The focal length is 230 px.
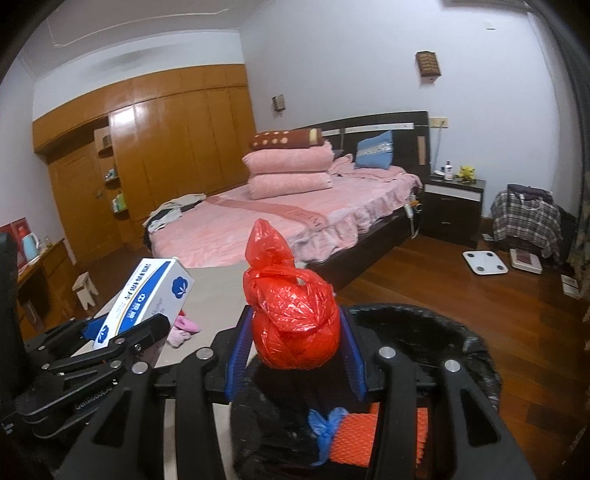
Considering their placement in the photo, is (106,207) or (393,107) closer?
(393,107)

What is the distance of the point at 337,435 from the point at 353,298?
0.941 meters

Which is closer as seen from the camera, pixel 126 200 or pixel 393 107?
pixel 393 107

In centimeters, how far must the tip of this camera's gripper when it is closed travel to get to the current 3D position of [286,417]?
26.4

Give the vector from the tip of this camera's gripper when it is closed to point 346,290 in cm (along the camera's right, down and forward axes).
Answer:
(28.7, 17.8, 111.1)

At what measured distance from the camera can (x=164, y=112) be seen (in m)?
2.431

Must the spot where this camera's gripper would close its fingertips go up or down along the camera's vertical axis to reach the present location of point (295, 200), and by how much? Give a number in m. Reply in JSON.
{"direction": "up", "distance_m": 0.355}

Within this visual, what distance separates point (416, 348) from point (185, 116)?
3.708 meters

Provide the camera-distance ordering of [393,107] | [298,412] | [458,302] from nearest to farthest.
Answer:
1. [298,412]
2. [458,302]
3. [393,107]

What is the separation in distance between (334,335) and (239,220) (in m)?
1.164

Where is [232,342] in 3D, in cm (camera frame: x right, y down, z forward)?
(-2.6, 3.7, 8.6)

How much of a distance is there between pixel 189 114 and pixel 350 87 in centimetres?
235.2

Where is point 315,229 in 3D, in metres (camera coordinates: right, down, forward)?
(0.091, -0.104, 1.044)

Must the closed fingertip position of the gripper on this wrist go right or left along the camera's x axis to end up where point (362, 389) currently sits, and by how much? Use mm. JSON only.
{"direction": "right", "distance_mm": 21}

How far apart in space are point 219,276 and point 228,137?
11.096 feet

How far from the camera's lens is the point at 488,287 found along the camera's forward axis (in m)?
0.945

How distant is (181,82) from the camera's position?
239.8cm

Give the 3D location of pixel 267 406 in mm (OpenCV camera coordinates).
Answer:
(-36, 198, 240)

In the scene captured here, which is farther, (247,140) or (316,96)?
(247,140)

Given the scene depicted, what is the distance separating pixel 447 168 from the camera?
52.46 inches

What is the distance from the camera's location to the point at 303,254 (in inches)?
40.18

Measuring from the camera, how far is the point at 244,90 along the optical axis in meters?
3.095

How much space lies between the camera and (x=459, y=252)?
132.9 cm

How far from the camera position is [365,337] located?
0.087 m

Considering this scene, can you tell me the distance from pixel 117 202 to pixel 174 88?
1.909 m

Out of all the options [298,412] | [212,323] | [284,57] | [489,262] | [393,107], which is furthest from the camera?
[284,57]

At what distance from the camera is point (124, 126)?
2107 mm
